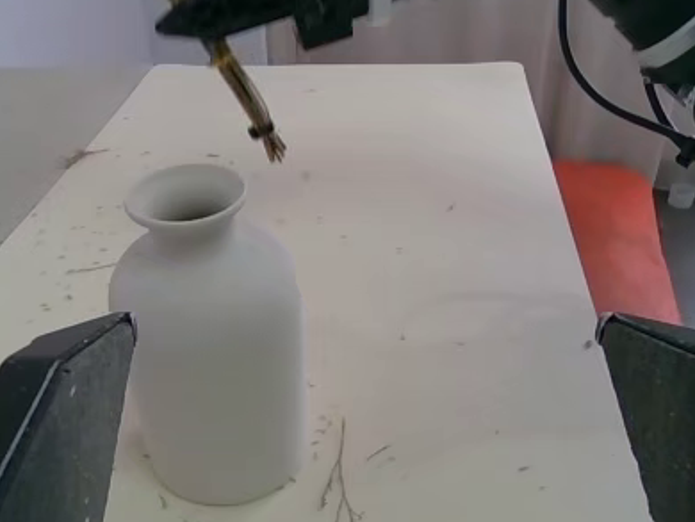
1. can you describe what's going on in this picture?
a white vase stands on a pale table scattered with bits of dried plant. above it, a dark gripper holds a thin bundle of stems near the opening. there's a curtain behind the table and an orange-red thing off to the right.
2. How far back from the lens is point (339,435)? (in m)
It's about 0.337 metres away.
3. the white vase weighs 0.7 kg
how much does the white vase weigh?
0.7 kg
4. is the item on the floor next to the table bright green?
no, it's orange-red
5. Is point (506,396) further back in the scene than the rounded vase @ (207,360)? (yes/no)
Yes.
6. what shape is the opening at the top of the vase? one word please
round
7. Estimate the distance between the camera and point (442,244). (in m)
0.475 metres or so.
